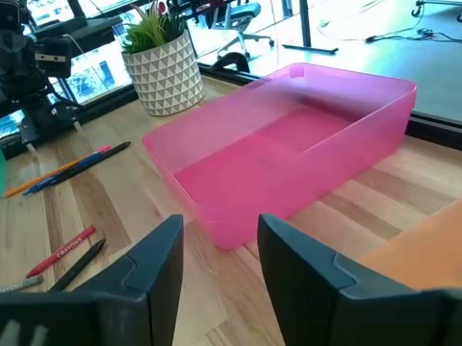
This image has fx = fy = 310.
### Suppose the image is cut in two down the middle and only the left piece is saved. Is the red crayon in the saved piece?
yes

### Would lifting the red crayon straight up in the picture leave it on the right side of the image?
no

